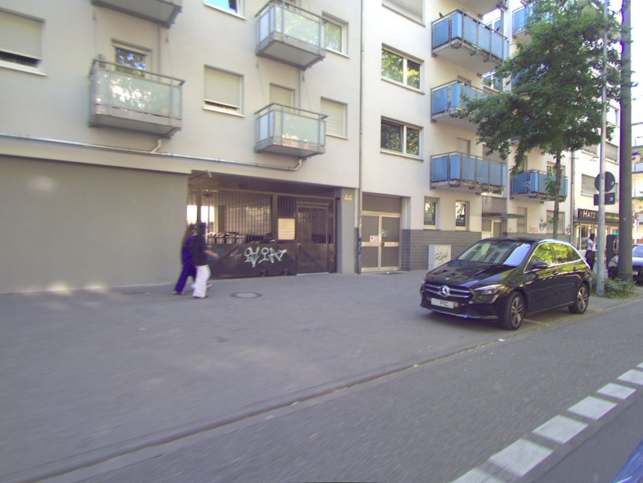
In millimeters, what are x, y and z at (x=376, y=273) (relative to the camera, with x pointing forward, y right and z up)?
(14343, 1997, -1111)

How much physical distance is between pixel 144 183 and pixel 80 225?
1.75 metres

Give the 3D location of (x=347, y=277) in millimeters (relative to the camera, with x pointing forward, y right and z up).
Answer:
(12980, 882, -1112)

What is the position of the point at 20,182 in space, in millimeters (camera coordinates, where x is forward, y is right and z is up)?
(9039, -6580, 1233)

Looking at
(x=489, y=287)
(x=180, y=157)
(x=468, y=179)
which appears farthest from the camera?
(x=468, y=179)

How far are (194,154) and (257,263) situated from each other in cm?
360

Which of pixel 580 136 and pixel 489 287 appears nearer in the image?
pixel 489 287

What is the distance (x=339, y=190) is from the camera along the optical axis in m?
14.2

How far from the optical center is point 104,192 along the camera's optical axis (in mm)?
9937

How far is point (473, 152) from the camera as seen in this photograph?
18.4 meters

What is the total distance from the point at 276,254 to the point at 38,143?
21.6 ft

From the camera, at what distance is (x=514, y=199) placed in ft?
67.4

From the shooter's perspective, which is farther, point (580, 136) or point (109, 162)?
point (580, 136)

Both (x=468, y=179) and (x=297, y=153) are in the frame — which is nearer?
(x=297, y=153)

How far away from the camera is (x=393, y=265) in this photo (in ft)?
52.8

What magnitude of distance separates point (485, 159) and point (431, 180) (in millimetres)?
2484

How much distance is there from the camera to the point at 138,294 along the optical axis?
9078mm

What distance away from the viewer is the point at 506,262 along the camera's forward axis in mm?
7239

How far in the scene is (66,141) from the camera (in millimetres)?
9047

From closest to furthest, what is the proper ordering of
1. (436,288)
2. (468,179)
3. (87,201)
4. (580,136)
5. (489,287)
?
1. (489,287)
2. (436,288)
3. (87,201)
4. (580,136)
5. (468,179)

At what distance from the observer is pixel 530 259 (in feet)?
23.3

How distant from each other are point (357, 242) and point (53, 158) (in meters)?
9.18

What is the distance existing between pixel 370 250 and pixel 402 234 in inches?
73.2
